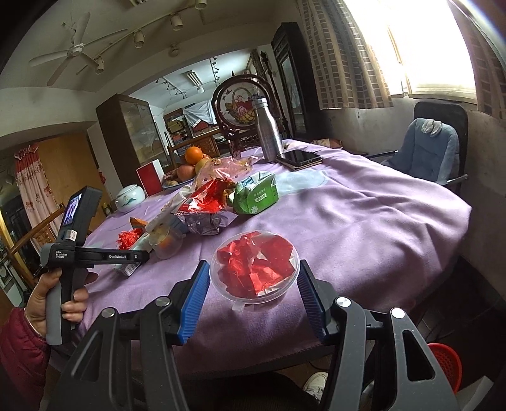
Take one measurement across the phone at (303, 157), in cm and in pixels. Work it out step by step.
Real span ≈ 10.1 cm
Edges: (281, 163), (317, 154)
Apparent span = √((317 - 281)² + (163 - 154)²) = 37 px
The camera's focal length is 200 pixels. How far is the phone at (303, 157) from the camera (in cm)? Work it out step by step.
Depth = focal length · real span / apparent span = 200 · 10.1 / 37 = 54.6 cm
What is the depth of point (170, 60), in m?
1.778
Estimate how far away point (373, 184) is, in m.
0.263
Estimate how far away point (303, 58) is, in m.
1.349
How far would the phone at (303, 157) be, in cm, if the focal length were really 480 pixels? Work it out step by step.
Depth = focal length · real span / apparent span = 480 · 10.1 / 37 = 131.0 cm
